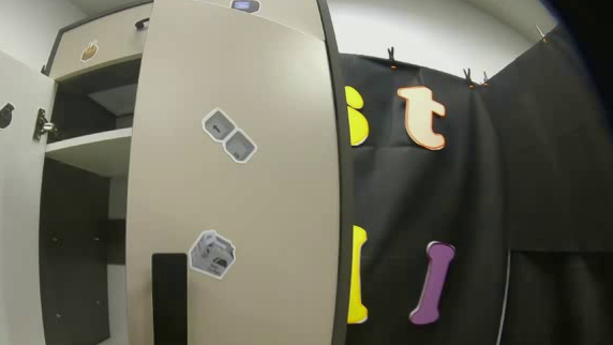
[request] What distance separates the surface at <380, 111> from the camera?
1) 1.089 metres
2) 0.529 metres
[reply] 1) 1.089 metres
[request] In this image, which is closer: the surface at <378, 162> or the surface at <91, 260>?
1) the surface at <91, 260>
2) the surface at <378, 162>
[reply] 1) the surface at <91, 260>
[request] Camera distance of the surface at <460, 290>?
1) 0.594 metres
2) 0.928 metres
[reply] 2) 0.928 metres
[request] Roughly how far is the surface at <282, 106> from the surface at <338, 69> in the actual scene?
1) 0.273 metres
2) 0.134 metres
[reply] 2) 0.134 metres
